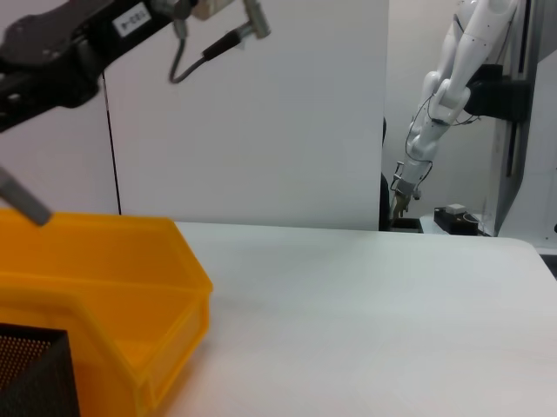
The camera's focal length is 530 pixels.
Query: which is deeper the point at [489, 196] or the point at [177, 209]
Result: the point at [489, 196]
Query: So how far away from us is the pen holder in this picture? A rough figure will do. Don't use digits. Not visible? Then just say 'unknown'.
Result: eleven inches
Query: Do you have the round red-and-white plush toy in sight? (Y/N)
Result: N
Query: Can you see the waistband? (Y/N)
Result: N
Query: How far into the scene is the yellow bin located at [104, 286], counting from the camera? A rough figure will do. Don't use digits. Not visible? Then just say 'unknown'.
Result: nineteen inches
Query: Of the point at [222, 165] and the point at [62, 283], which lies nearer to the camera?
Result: the point at [62, 283]
